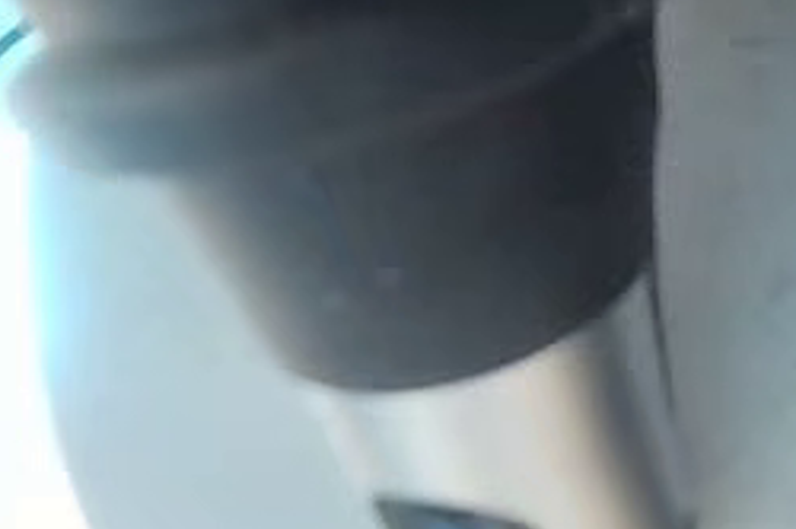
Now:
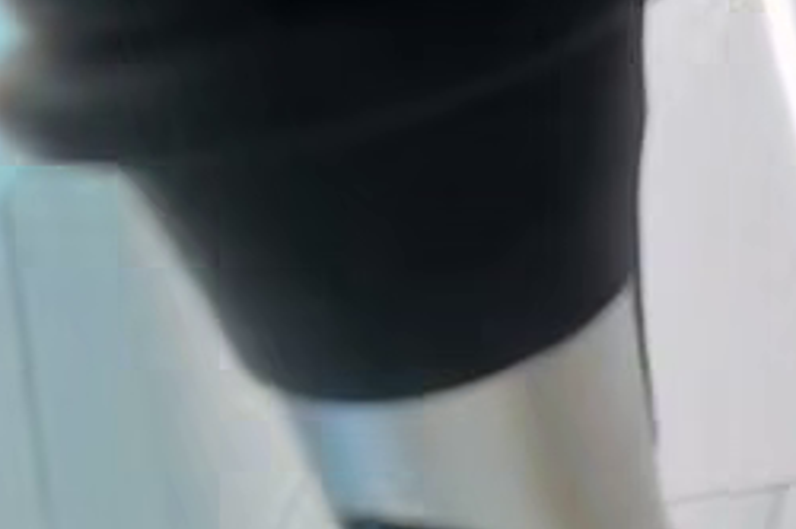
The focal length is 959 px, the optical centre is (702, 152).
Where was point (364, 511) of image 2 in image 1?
on the gripper
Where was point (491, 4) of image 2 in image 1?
on the gripper
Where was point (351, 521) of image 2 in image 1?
on the gripper
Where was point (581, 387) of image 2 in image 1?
on the gripper
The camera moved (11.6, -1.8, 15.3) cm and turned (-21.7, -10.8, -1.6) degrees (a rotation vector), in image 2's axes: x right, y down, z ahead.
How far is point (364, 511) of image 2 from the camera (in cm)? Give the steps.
In image 1: it moves with the camera, so can't triangulate
Depth ≈ 6.8 cm
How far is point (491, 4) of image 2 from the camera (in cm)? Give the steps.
In image 1: it moves with the camera, so can't triangulate
Depth ≈ 5.6 cm
